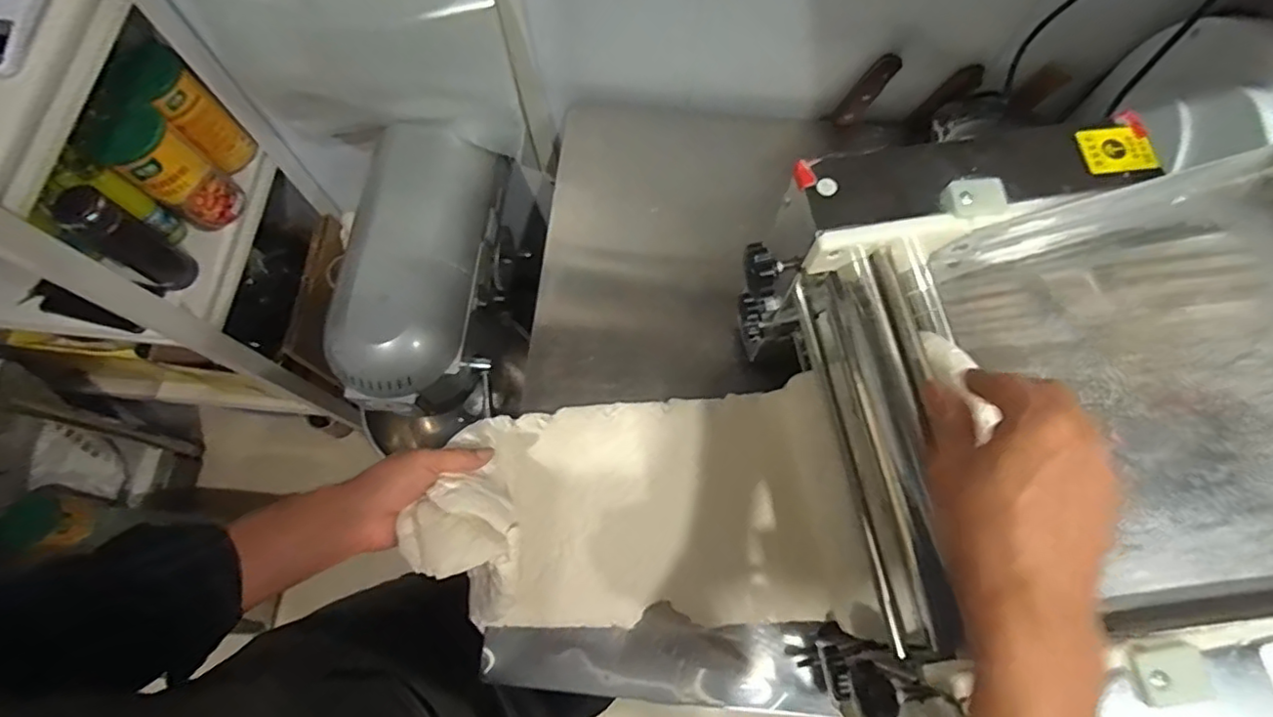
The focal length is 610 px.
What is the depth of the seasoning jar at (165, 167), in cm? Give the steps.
Edge pixels: (94, 114), (242, 212)
True span ≈ 26.9 cm
Span in the image = √((242 - 94)² + (212 - 114)²) = 178 px
Distance = focal length · true span / span in the image = 610 · 26.9 / 178 = 92.2 cm
